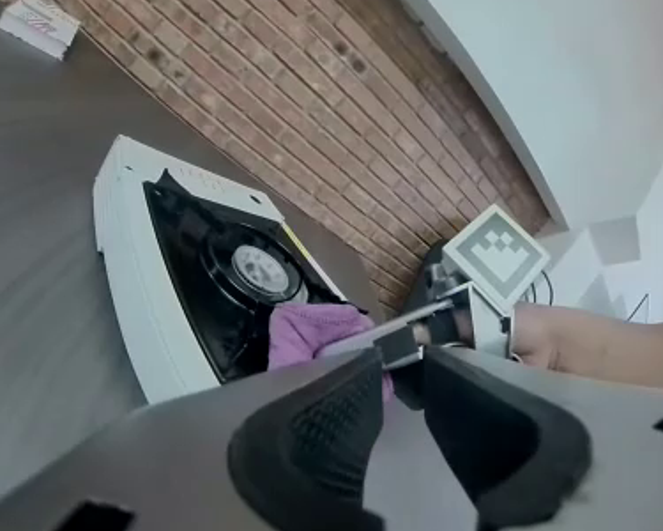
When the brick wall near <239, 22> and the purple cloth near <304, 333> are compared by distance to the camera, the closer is the purple cloth.
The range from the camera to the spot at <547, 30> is 17.8 inches.
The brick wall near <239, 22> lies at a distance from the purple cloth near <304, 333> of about 31.7 inches.
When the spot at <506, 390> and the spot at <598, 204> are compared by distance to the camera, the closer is the spot at <506, 390>.
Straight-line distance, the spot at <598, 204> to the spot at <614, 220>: 4.3 inches.
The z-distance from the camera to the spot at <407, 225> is 36.2 inches.
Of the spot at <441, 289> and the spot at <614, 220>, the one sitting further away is the spot at <614, 220>.
